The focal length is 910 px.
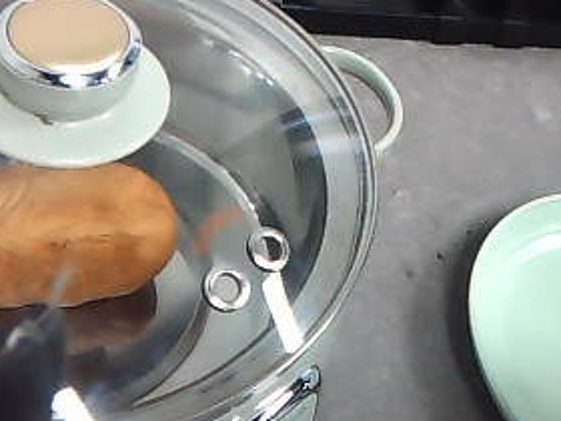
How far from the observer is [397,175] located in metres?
0.572

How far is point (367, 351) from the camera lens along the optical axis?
0.492 meters

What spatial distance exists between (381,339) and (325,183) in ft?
0.456

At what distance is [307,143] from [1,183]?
0.126 m

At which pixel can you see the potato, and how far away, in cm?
(57, 233), 38.4 cm

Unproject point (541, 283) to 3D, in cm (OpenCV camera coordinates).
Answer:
(15.5, 4.5, 53.4)

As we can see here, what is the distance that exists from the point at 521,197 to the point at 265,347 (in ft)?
0.991

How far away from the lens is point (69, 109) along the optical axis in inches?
12.40

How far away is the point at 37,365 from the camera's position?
10.5cm

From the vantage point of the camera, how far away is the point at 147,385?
0.410 m

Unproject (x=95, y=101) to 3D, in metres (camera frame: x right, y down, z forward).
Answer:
(-0.062, -0.037, 0.315)

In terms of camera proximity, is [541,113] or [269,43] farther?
[541,113]

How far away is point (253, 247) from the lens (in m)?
0.328

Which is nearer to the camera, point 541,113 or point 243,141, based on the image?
point 243,141

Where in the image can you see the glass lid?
[49, 169]

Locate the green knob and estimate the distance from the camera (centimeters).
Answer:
(63, 69), 30.7 centimeters

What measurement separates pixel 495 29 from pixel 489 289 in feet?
0.751

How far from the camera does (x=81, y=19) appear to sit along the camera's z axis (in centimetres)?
32.1

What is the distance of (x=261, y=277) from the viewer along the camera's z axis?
12.92 inches

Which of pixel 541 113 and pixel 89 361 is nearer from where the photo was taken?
pixel 89 361
